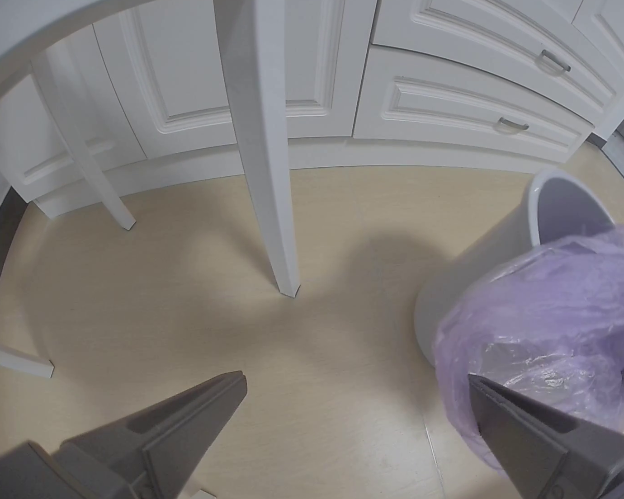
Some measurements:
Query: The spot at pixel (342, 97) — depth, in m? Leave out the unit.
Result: 0.364
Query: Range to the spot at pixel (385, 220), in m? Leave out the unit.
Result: 0.440
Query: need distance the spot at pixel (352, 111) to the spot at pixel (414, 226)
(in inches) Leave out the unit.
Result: 9.8
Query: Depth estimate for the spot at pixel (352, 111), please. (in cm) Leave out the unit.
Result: 38.8
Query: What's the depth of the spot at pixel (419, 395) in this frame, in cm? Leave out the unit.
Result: 27.4
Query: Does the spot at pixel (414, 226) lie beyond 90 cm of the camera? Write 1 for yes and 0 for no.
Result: 0
